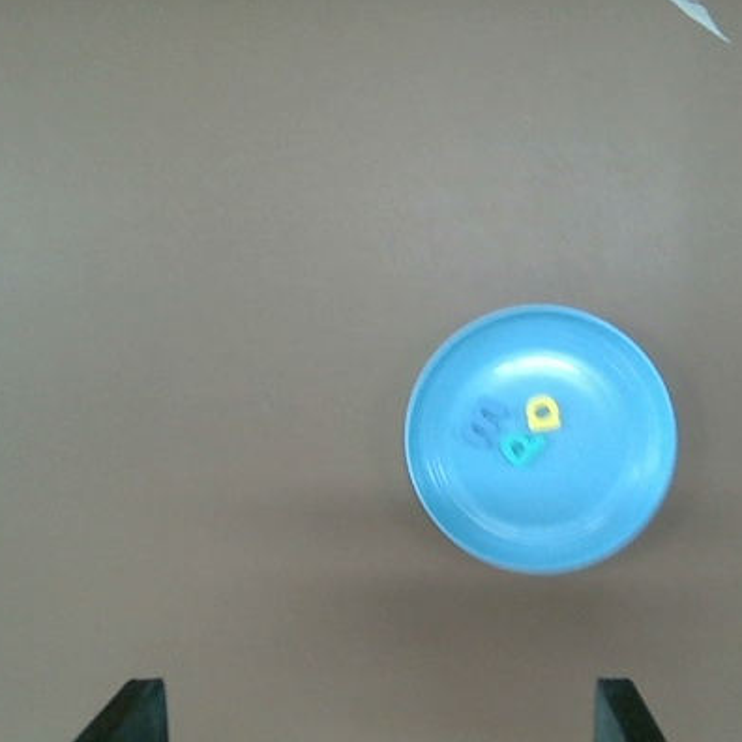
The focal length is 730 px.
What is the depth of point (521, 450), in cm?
54.7
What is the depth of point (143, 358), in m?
0.588
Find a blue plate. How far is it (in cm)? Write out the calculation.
Location: (542, 430)
Edges: (405, 439), (675, 439)
Size in pixels = 675 − 405 = 270 px
Real size ≈ 19.6 cm
Depth = focal length × real size / size in pixels = 730 × 19.6 / 270 = 53.0 cm
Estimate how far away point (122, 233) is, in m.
0.579
